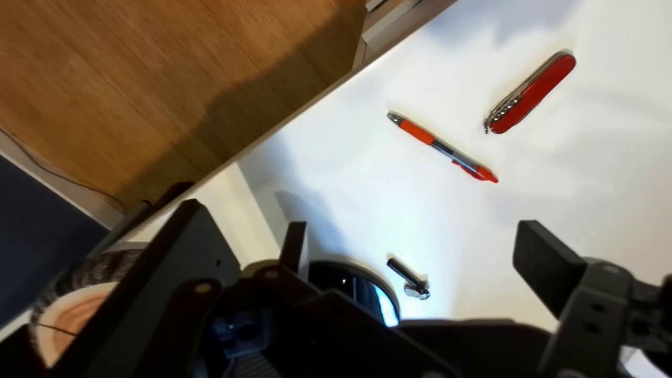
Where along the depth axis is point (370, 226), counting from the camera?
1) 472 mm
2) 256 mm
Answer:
1)
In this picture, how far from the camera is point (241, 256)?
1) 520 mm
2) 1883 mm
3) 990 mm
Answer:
1)
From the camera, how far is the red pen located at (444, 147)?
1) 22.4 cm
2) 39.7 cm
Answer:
2)
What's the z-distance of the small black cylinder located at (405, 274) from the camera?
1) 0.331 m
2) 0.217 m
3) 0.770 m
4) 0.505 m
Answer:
4)
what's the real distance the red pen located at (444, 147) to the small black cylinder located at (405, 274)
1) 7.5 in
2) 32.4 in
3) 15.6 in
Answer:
1)
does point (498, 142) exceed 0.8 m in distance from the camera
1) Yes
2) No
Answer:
2)
